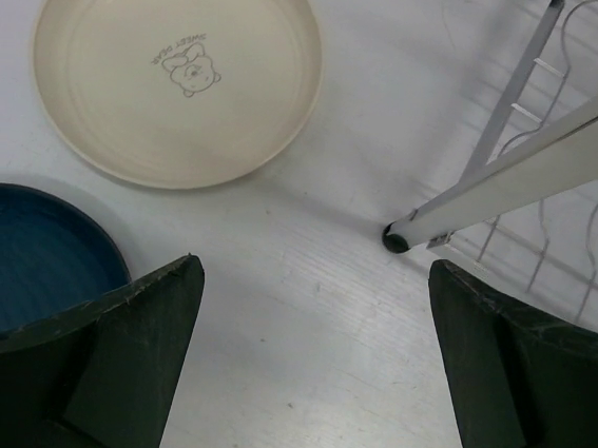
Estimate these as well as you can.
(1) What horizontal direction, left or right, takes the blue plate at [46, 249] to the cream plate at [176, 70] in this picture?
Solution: right
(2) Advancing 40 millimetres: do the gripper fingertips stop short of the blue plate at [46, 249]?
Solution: Yep
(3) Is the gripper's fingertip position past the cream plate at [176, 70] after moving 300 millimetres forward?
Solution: Yep
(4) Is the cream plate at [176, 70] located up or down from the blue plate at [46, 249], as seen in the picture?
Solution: up
